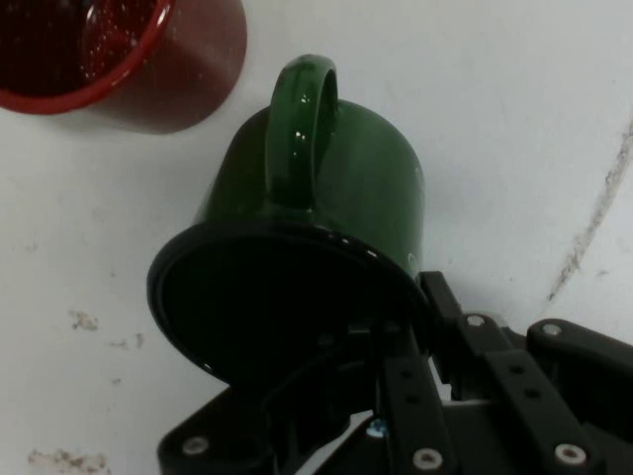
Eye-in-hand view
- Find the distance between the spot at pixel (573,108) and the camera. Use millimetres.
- Approximately 261 mm.
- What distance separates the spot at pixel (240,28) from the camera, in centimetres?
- Approximately 27.1 cm.
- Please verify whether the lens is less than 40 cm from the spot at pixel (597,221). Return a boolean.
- True
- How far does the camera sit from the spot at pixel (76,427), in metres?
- Approximately 0.312 m.
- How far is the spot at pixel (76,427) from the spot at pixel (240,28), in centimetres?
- Approximately 21.7 cm.
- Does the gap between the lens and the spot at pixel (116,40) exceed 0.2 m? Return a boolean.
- True
